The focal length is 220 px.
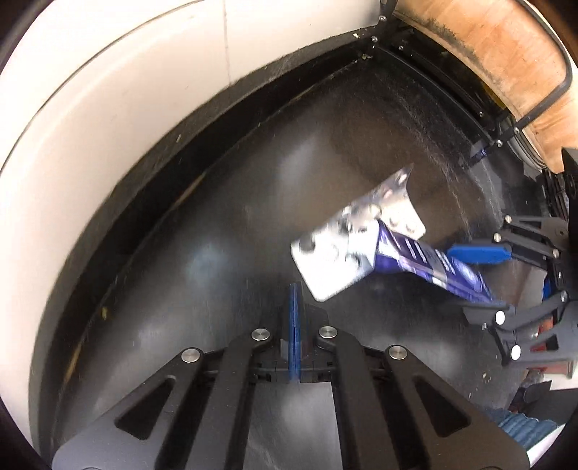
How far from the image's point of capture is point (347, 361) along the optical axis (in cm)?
6.5

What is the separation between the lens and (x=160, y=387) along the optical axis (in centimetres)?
5.3

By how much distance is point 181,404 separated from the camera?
0.046m

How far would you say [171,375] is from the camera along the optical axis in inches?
2.28

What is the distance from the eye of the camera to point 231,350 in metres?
0.072

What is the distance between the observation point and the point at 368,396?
4.9 centimetres
